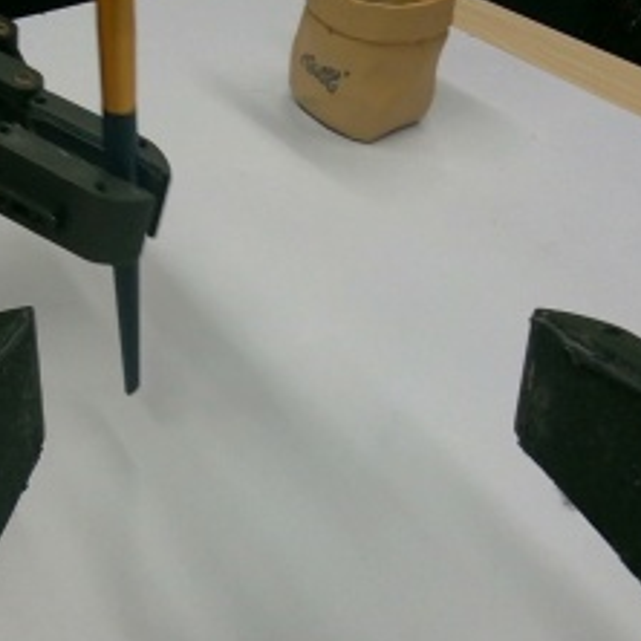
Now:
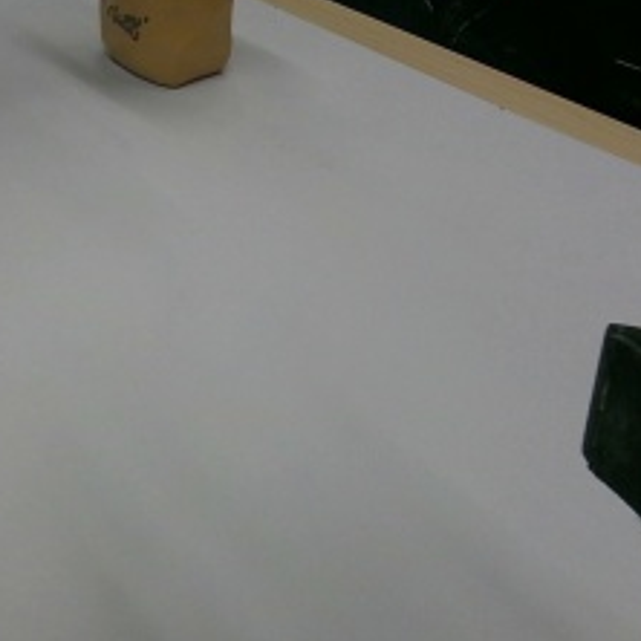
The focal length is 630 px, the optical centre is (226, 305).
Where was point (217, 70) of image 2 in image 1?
[415, 121]
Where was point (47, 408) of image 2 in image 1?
[257, 554]
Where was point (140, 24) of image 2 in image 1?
[338, 77]
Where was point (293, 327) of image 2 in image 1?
[521, 473]
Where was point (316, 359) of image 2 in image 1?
[551, 519]
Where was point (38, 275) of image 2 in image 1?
[238, 381]
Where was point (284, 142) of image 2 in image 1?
[494, 218]
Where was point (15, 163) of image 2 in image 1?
[207, 235]
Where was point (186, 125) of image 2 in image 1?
[383, 192]
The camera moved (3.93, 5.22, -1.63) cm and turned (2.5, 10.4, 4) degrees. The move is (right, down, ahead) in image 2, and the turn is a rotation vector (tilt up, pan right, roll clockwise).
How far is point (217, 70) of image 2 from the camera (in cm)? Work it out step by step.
In image 1: (415, 121)
Lens distortion: small
Without the rotation = (415, 121) rotated by (-2.5, -10.4, -4) degrees = (283, 148)
Shift in y = 148 − 70 = 78 px
Pixels from centre = 148 − 305 = -157 px
Depth = (focal length × move down − pixels from centre × move ahead) ÷ shift = (630 × 5.22 − (-157) × (-1.63)) ÷ 78 = (3288.6 − 255.91) ÷ 78 = 3032.69 ÷ 78 = 38.9 cm
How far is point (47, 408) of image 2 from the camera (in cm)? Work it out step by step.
In image 1: (257, 554)
Lens distortion: small
Without the rotation = (257, 554) rotated by (-2.5, -10.4, -4) degrees = (161, 589)
Shift in y = 589 − 408 = 181 px
Pixels from centre = 589 − 305 = 284 px
Depth = (focal length × move down − pixels from centre × move ahead) ÷ shift = (630 × 5.22 − 284 × (-1.63)) ÷ 181 = (3288.6 − (-462.92)) ÷ 181 = 3751.52 ÷ 181 = 20.7 cm
